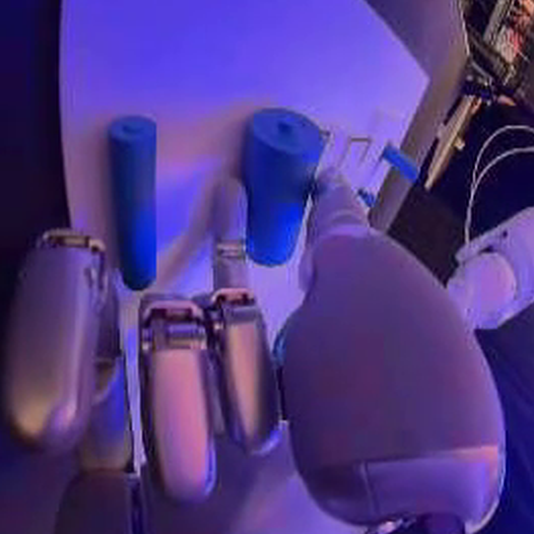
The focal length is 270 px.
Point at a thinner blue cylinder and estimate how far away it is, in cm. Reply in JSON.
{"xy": [132, 197], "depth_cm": 7.3}
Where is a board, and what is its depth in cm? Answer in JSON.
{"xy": [185, 5], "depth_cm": 6.8}
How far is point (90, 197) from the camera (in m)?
0.078
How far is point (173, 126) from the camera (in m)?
0.090
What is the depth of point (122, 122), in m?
0.069
